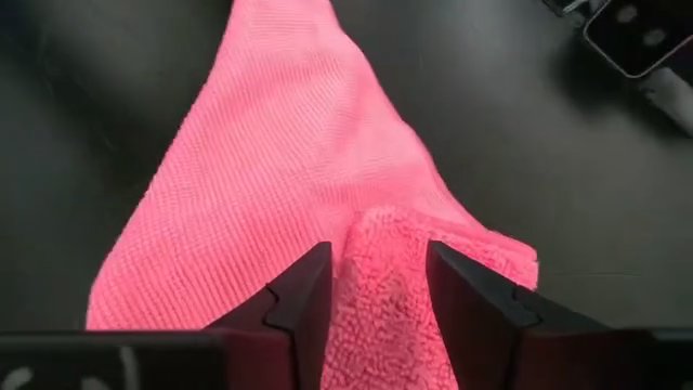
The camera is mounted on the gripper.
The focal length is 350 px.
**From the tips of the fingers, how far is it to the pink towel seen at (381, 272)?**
It measures 0.9 cm.

